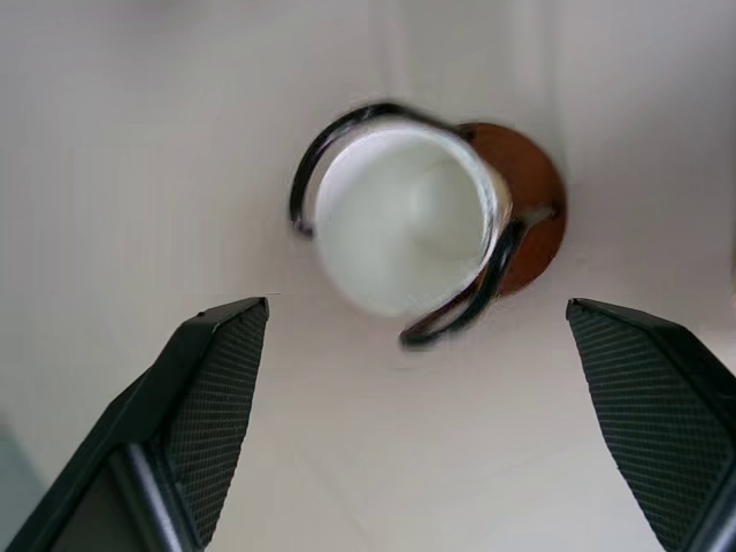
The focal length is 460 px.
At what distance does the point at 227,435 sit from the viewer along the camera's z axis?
0.252ft

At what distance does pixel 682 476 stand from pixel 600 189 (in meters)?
0.200

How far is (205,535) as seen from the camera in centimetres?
6.8

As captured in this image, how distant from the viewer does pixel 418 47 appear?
255mm

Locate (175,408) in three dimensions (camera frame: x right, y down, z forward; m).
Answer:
(-0.026, 0.017, 0.059)

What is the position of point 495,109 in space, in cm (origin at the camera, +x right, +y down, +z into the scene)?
(6.9, -9.3, 24.8)

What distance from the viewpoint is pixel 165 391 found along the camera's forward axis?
0.061 metres

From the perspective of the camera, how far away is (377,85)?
27.1 centimetres

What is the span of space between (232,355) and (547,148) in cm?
21.6

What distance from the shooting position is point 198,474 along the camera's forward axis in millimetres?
65

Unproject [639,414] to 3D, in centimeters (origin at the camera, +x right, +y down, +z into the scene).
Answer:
(4.7, 2.4, 7.7)

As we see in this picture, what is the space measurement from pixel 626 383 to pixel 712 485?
0.073 ft

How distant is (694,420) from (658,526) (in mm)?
22

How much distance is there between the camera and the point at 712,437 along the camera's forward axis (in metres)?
0.061

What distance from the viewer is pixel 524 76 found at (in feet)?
0.781

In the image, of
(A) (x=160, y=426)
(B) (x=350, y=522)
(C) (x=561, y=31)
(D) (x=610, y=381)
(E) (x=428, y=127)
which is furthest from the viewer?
(B) (x=350, y=522)

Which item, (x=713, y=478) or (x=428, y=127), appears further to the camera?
(x=428, y=127)

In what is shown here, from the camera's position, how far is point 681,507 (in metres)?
0.067

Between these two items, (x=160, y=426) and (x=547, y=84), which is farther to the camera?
(x=547, y=84)

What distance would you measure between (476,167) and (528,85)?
115 millimetres

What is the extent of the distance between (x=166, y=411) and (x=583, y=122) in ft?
0.793

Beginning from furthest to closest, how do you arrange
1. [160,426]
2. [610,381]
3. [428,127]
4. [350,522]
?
[350,522] > [428,127] > [610,381] > [160,426]

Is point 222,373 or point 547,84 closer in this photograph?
point 222,373
